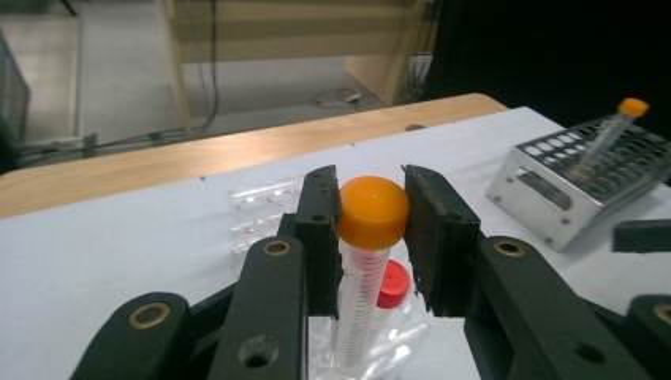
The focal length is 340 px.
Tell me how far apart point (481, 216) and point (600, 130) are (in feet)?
0.678

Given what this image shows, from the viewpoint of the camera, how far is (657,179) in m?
0.415

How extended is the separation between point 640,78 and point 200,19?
1417 millimetres

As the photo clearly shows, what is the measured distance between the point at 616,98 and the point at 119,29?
2.935m

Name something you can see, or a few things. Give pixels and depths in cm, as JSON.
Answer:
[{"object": "orange-capped tube", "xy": [364, 262], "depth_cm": 10.5}]

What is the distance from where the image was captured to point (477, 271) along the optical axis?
0.073 m

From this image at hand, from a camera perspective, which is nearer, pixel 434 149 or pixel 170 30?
pixel 434 149

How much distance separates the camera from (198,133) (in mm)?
1610

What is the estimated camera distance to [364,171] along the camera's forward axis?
427 mm

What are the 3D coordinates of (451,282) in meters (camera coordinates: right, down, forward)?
(0.028, 0.022, 0.082)

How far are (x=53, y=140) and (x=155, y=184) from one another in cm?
144.3

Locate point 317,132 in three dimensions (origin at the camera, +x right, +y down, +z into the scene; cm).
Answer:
(-2.7, -8.7, 51.9)

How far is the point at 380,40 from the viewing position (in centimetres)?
171.1

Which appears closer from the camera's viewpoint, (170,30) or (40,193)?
(40,193)

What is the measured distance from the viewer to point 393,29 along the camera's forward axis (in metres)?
1.702

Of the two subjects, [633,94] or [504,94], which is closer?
[633,94]

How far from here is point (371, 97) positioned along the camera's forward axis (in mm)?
2154

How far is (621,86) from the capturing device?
3.116 feet
